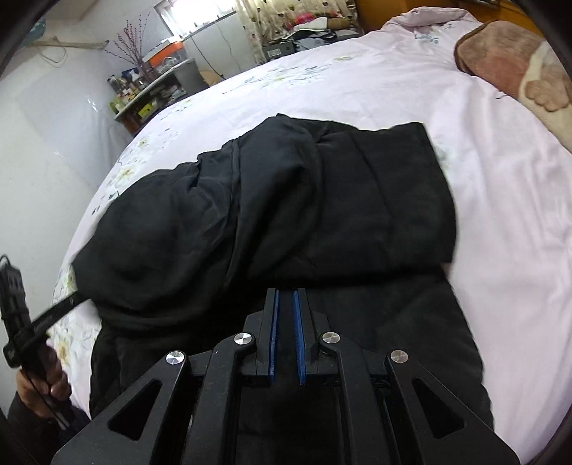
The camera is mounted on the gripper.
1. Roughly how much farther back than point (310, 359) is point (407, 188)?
86 millimetres
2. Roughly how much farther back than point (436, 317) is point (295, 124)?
82 millimetres
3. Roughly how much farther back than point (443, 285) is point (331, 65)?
354 millimetres
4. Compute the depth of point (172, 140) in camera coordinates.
529 millimetres
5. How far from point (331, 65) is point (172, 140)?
516 millimetres
